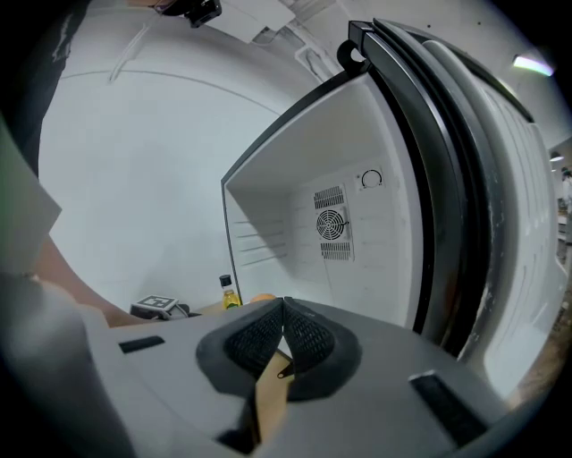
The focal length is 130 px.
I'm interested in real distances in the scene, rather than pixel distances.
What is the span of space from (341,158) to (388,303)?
1.124 feet

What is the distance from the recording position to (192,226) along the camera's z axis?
52.6cm

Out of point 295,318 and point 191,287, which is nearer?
point 295,318

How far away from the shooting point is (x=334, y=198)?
328 millimetres

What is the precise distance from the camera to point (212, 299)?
1.793 feet

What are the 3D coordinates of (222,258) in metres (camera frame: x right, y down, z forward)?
(-0.310, 0.142, 0.608)

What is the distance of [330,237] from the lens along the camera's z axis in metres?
0.35

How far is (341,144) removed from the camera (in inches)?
7.84

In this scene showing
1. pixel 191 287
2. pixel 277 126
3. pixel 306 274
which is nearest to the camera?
pixel 277 126

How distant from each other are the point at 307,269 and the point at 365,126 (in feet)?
1.29

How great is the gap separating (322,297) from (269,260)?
20.3 centimetres

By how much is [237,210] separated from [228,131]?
65.6 centimetres

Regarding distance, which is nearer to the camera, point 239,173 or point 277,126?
point 277,126

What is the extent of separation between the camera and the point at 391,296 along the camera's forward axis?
0.24m

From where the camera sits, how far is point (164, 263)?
427 mm

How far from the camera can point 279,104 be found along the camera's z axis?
1.02m

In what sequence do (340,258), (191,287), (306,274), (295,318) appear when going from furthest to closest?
1. (191,287)
2. (306,274)
3. (340,258)
4. (295,318)

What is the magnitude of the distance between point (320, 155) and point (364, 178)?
118 mm

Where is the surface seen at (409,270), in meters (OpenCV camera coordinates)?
(0.098, 0.033, 0.083)

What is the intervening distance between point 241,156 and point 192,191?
1.449 ft

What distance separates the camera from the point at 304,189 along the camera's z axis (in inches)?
15.50

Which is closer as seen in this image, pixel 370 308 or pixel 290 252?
pixel 370 308

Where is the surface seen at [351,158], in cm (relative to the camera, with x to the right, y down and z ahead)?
(14.1, -15.3, 25.5)
